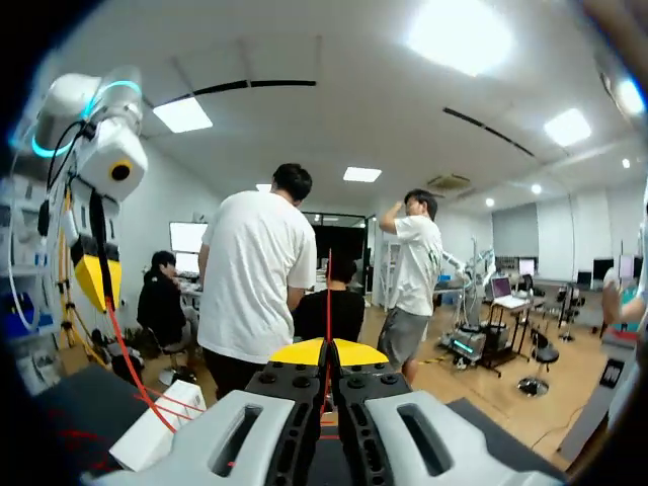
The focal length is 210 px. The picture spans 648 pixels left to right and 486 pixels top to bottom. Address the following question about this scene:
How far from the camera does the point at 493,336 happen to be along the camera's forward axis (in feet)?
5.607

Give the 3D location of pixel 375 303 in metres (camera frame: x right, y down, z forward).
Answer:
(1.064, 1.303, 4.820)

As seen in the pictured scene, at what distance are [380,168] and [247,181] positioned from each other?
2.728 metres

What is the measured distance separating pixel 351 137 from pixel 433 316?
3496mm

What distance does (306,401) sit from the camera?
0.051 m

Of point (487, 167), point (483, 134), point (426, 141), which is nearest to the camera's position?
point (483, 134)

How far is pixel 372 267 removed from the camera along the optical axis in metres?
5.289

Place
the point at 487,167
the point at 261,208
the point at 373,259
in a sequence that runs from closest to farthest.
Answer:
1. the point at 261,208
2. the point at 487,167
3. the point at 373,259

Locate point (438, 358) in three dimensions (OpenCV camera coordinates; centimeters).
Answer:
(127.4, 129.8, 201.0)

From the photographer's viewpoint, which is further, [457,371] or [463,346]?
[463,346]

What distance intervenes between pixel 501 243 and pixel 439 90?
474.8 cm

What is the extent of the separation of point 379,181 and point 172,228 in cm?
352.8

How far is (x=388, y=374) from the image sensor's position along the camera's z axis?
6.4 centimetres

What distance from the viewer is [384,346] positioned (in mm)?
1188

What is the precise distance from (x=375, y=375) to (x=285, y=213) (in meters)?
0.740

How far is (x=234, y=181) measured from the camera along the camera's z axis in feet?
13.522

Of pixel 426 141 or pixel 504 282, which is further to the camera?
pixel 426 141

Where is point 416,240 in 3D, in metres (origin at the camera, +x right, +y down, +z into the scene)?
(0.513, -0.043, 1.189)

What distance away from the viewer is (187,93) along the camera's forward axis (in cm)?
131.2

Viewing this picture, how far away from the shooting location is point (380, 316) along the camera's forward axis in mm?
3886

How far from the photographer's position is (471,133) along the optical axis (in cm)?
183.1

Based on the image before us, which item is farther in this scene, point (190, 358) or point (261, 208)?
point (190, 358)

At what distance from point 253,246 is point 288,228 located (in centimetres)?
14.1
